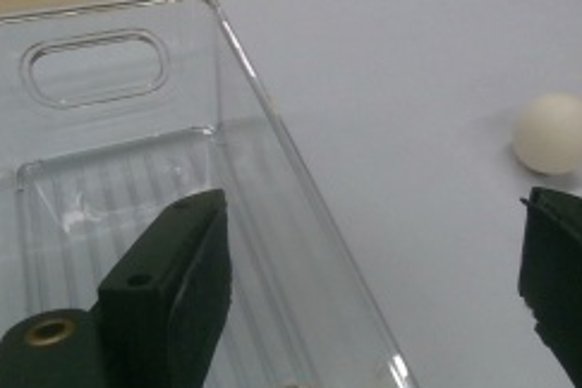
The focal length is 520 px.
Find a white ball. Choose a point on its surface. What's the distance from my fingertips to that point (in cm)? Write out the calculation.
Where the fingertips would meet: pixel (370, 228), depth ≈ 11.4 cm
White ball: pixel (556, 130), depth ≈ 24.2 cm
Forward = object depth − fingertip depth = 24.2 − 11.4 = 12.8 cm
Right of the fingertips ≈ 9.8 cm
Down from the fingertips ≈ -3.7 cm
Straight-line distance = √(forward² + right² + down²) = √(12.8² + 9.8² + (-3.7)²) = 16.5 cm
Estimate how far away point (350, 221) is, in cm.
23.6
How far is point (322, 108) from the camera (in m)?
0.28
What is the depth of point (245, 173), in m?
0.25
